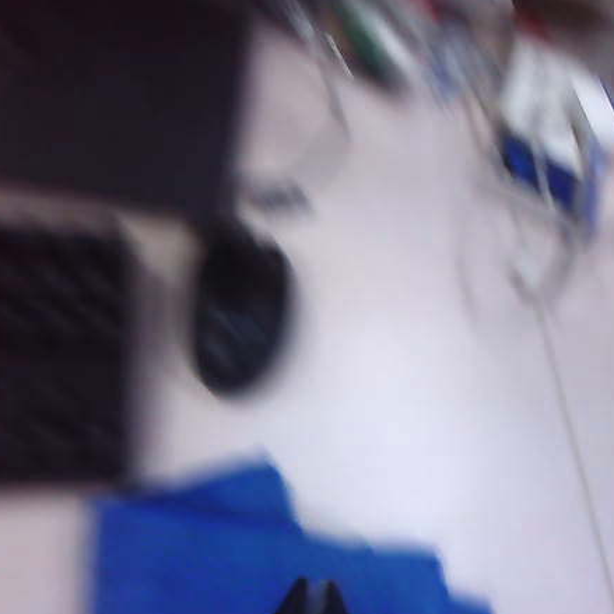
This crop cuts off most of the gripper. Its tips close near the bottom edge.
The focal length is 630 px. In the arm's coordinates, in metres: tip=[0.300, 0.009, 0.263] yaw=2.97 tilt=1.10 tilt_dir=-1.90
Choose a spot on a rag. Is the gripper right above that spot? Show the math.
Rag: at (197, 571)
Going straight down, the gripper lands: below the picture
Offset right in the picture ≈ -0.006 m
Offset up in the picture ≈ 0.046 m
Picture right, in the arm's axes = (cos(yaw), sin(yaw)) = (cos(2.97), sin(2.97)) = (-0.985, 0.171)
Picture up, in the arm's axes = (-sin(yaw), cos(yaw)) = (-0.171, -0.985)
Move = offset right × picture right + offset up × picture up = -0.006 × (-0.985, 0.171) + 0.046 × (-0.171, -0.985) = (-0.002, -0.046) m
Goal = tip + move = (0.300, 0.009) + (-0.002, -0.046) = (0.298, -0.037) m
Length of the move = √((-0.002)² + (-0.046)²) = 0.046 m
Lined up (within 0.02 m)? 0.046 ≥ 0.02, so no
